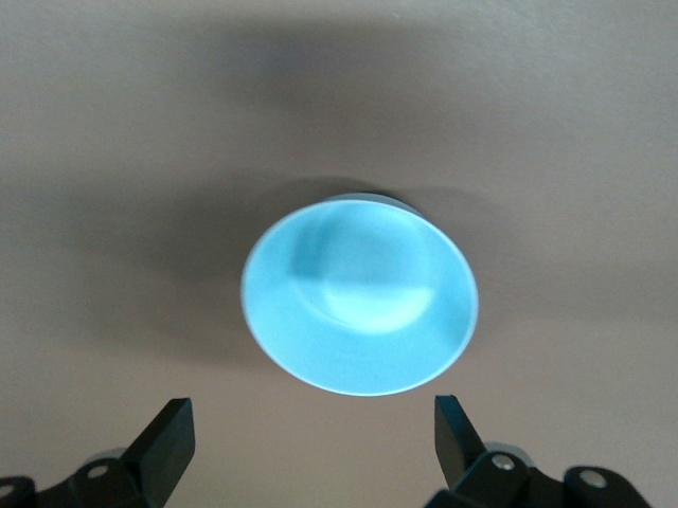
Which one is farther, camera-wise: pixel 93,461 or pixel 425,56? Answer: Pixel 425,56.
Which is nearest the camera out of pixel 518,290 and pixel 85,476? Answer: Pixel 85,476.
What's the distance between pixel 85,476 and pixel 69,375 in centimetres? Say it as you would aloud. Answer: Twenty-eight centimetres.
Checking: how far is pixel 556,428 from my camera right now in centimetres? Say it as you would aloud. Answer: Twenty-nine centimetres.
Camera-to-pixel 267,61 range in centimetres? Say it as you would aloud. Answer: Twenty centimetres.
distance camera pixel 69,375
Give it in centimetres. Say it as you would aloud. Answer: Thirty-three centimetres.
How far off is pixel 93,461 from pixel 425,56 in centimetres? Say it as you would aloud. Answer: Twenty centimetres.
